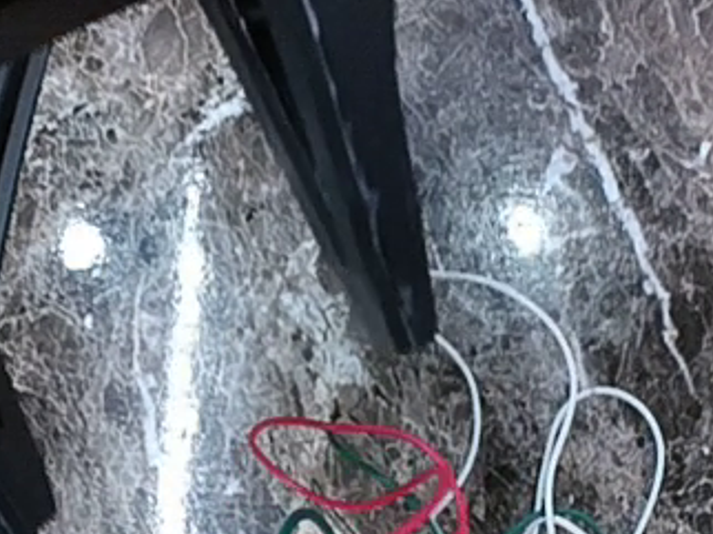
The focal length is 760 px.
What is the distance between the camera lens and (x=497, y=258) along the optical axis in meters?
0.243

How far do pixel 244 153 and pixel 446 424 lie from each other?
0.118 m

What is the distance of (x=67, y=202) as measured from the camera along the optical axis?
27.0cm

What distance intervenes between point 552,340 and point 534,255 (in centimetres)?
2.9

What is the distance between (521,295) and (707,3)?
6.00 inches

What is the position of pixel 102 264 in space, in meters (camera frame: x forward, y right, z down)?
(0.258, -0.089, -0.002)

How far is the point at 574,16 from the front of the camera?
0.277m

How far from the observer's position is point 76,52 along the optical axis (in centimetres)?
29.9

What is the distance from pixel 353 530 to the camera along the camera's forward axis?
216 mm

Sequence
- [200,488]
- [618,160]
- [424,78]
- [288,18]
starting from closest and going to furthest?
[288,18] → [200,488] → [618,160] → [424,78]

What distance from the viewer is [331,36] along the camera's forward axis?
8.0cm

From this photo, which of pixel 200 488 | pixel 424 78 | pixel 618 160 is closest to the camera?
pixel 200 488

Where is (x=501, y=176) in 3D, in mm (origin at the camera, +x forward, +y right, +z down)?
(254, 49, -31)

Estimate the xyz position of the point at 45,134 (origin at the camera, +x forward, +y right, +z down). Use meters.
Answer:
(0.284, -0.123, -0.055)

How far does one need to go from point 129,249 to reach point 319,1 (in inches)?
7.79

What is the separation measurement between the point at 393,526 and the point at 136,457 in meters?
0.085

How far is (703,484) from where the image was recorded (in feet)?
0.685

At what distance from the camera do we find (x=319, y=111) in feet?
0.277

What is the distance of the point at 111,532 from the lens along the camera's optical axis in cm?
22.2

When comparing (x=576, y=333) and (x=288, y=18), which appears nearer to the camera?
(x=288, y=18)

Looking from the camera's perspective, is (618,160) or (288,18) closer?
(288,18)

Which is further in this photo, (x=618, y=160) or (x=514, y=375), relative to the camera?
(x=618, y=160)

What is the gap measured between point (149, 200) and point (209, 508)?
4.38 inches
